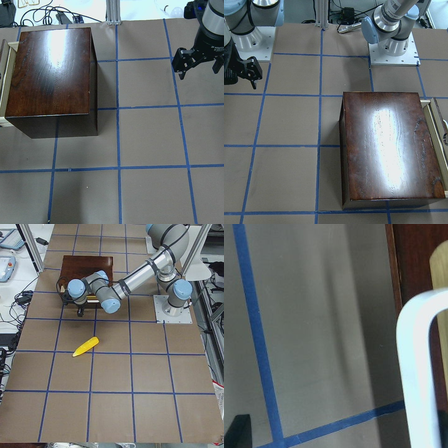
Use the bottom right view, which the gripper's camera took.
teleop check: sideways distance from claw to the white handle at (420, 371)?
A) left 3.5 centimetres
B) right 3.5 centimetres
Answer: B)
